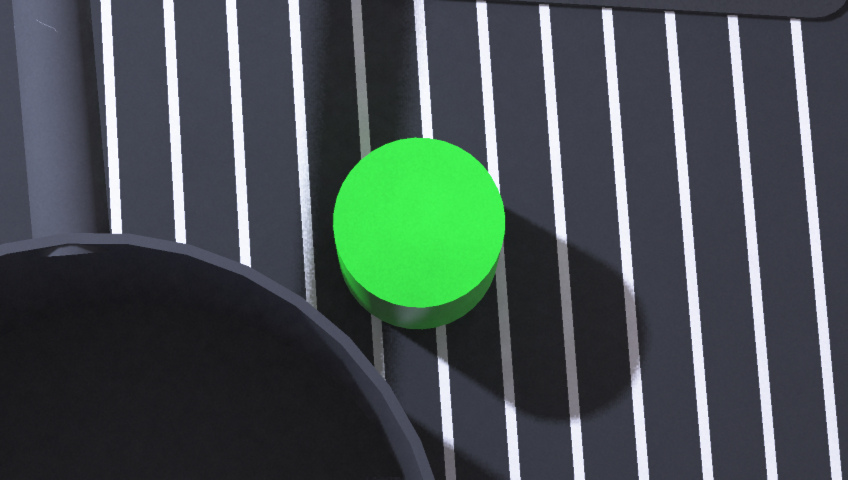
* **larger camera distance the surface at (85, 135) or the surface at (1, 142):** The surface at (1, 142).
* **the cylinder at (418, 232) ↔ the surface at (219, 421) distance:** 98 mm.
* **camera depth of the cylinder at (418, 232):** 765 mm.
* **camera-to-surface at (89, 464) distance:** 807 mm.
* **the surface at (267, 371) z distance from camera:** 812 mm.
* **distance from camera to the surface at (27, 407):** 810 mm.
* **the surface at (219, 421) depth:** 810 mm.
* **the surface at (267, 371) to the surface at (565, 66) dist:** 140 mm.
